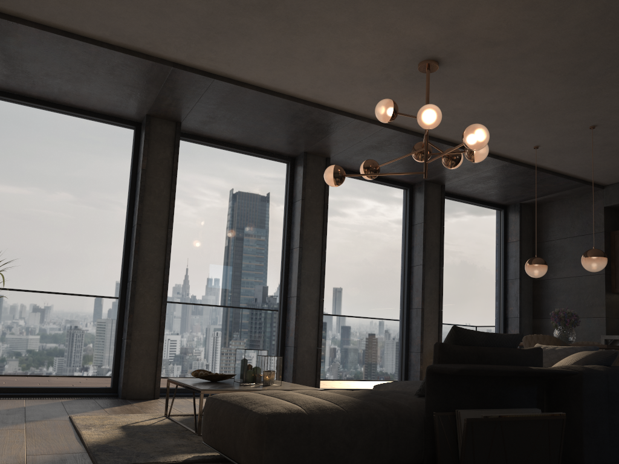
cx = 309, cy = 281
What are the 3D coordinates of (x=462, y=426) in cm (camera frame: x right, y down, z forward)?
(73, 69, 254)

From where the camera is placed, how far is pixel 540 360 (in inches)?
120

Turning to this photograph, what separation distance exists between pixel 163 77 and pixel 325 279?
10.4 ft

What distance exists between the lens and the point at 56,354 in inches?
213

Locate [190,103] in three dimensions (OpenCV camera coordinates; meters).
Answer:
(-1.21, -1.80, 5.42)

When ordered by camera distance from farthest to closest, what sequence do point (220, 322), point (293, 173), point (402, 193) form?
1. point (402, 193)
2. point (293, 173)
3. point (220, 322)

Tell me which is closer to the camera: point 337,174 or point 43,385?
point 337,174

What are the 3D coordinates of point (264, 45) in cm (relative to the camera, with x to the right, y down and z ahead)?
(-37, -193, 438)

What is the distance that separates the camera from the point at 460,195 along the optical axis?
8.14 metres

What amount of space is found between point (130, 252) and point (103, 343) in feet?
3.28

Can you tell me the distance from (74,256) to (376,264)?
3815 millimetres

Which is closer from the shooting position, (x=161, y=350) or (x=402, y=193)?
(x=161, y=350)

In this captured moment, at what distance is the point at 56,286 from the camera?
5.45 meters

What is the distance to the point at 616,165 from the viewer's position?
671cm

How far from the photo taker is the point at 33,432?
11.1 feet

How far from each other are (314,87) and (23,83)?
9.22 ft

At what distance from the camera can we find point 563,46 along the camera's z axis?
419cm

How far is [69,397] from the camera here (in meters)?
5.32

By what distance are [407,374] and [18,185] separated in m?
5.26

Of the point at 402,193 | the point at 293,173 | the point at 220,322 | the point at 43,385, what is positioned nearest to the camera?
the point at 43,385

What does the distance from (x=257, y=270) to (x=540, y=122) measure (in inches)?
139

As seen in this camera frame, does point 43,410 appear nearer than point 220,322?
Yes

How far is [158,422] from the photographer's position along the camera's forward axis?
12.7ft
